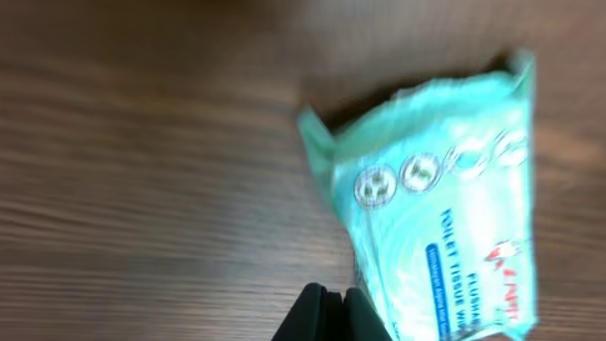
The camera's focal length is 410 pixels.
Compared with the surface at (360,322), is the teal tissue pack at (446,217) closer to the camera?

no

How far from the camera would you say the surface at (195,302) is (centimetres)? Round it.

Around 18 centimetres.

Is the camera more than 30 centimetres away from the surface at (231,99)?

no

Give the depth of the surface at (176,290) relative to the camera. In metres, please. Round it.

Roughly 0.18 metres from the viewpoint.

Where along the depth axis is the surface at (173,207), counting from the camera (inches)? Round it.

Depth: 6 inches.

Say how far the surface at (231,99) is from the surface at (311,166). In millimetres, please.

Just about 38 millimetres.

